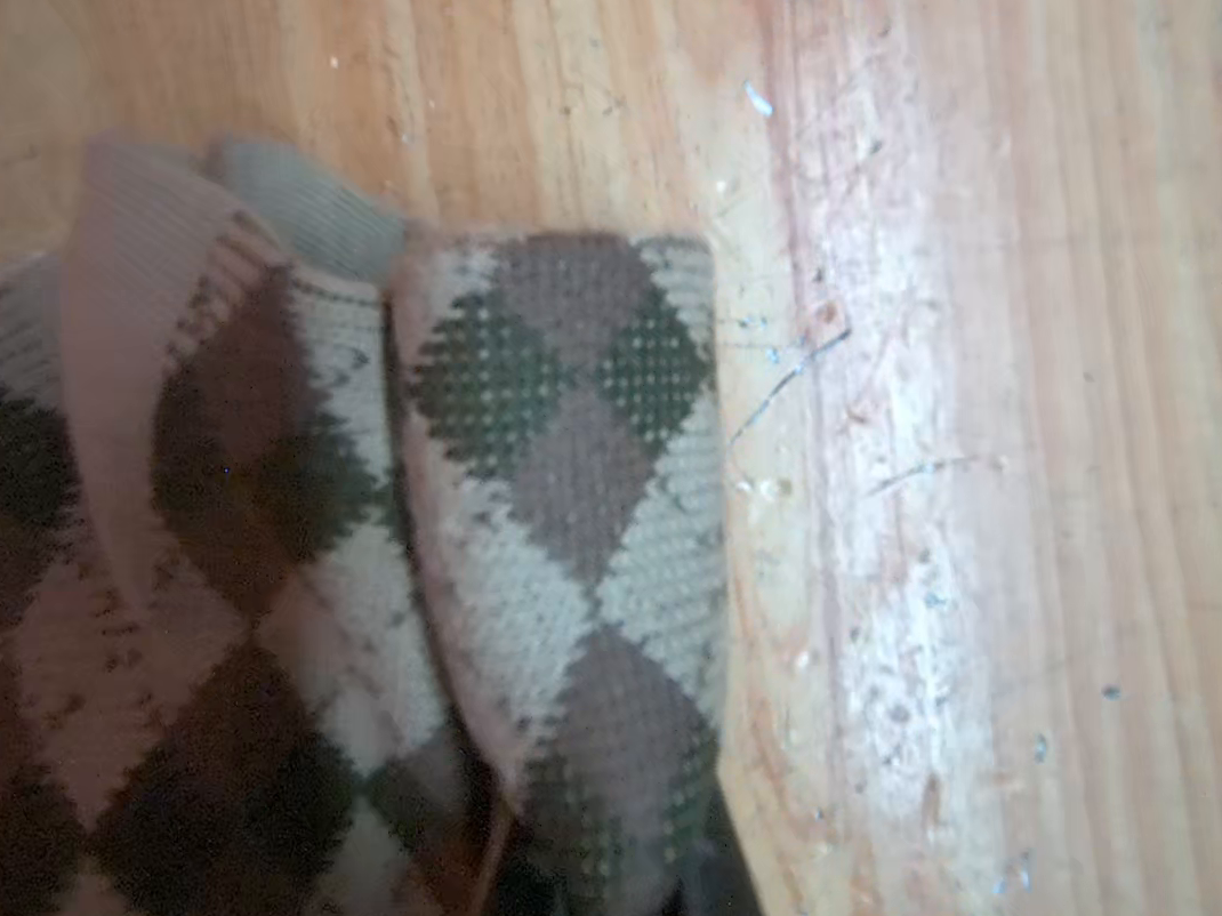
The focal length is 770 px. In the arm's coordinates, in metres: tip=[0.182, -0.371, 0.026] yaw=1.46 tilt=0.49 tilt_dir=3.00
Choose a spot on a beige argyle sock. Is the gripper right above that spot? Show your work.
Beige argyle sock: pixel (562, 465)
Spot straight below the gripper: (599, 810)
Gap right in the picture ≈ -0.004 m
Gap up in the picture ≈ 0.042 m
Picture right, in the arm's axes = (cos(yaw), sin(yaw)) = (cos(1.46), sin(1.46)) = (0.111, 0.994)
Picture up, in the arm's axes = (-sin(yaw), cos(yaw)) = (-0.994, 0.111)
Move = gap right × picture right + gap up × picture up = -0.004 × (0.111, 0.994) + 0.042 × (-0.994, 0.111) = (-0.042, 0.001) m
New position = tip + move = (0.182, -0.371) + (-0.042, 0.001) = (0.140, -0.370) m
Distance to move = √((-0.042)² + 0.001²) = 0.042 m
Lined up (within 0.02 m)? 0.042 ≥ 0.02, so no
